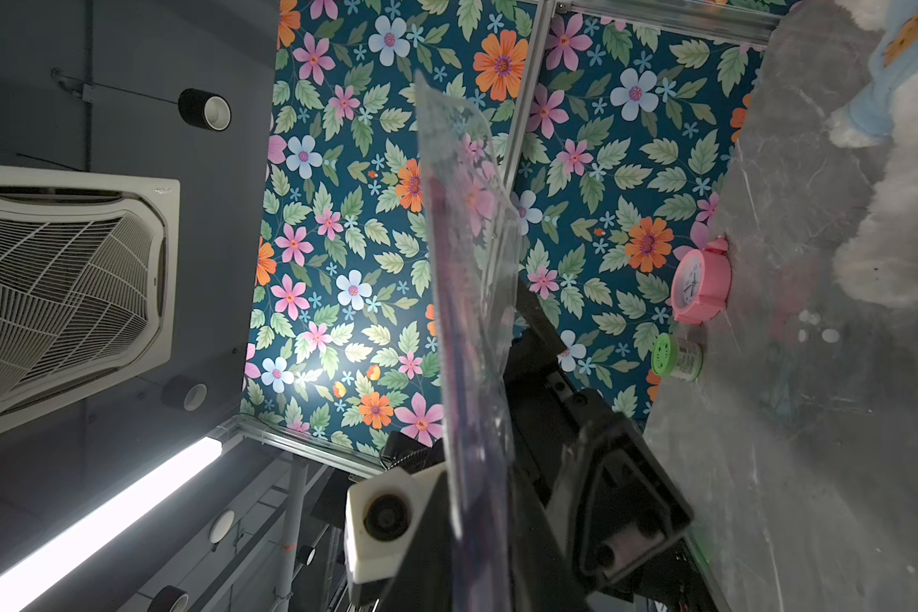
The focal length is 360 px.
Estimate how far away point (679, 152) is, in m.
0.70
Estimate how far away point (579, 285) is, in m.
0.77
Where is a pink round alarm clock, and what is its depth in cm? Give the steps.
Location: (699, 291)
Edge pixels: (675, 274), (729, 285)
Size in the image = sqrt((729 - 675)^2 + (285 - 274)^2) = 55 px
Actual size: about 8.9 cm
Distance = focal length * actual size / size in the image = 360 * 8.9 / 55 = 58.3 cm
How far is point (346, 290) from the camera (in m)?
0.88
